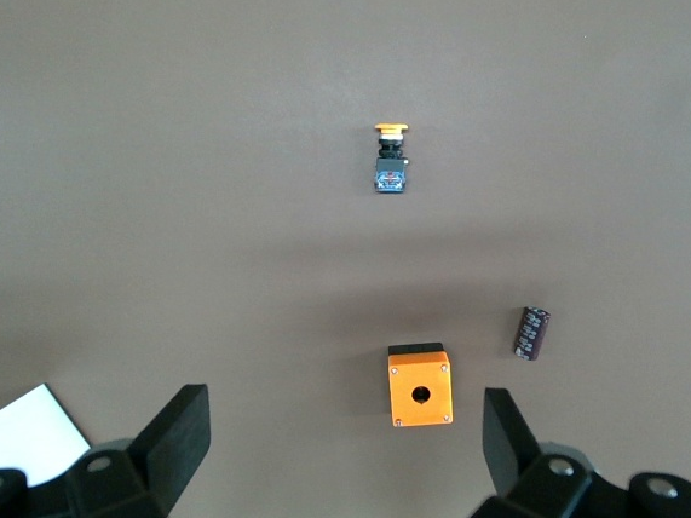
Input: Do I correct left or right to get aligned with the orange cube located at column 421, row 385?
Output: right
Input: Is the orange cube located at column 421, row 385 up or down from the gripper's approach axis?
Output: down
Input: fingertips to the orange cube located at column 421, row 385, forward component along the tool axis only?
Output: approximately 370 millimeters
